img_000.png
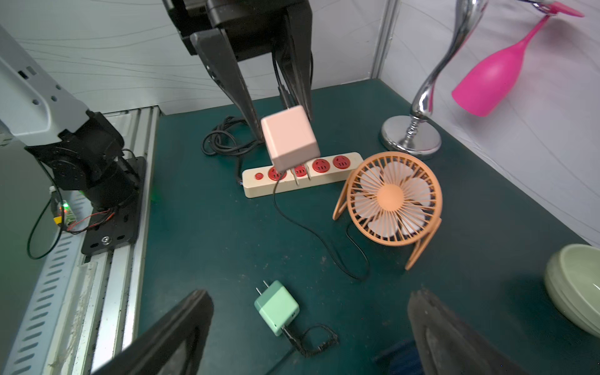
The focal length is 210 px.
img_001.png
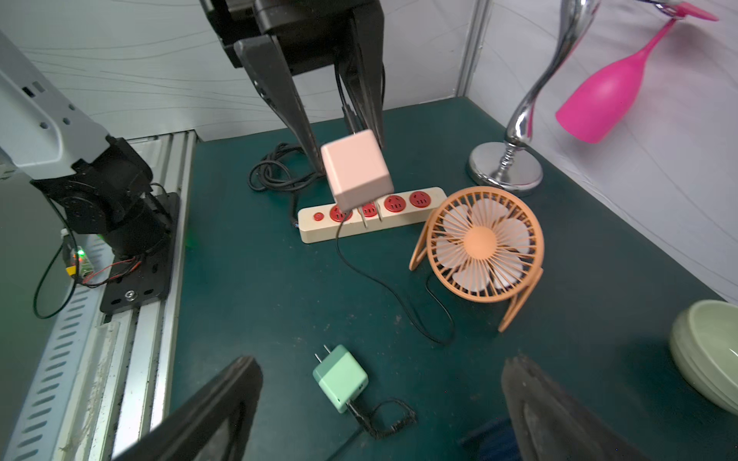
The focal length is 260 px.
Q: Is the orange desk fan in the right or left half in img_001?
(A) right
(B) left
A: (A) right
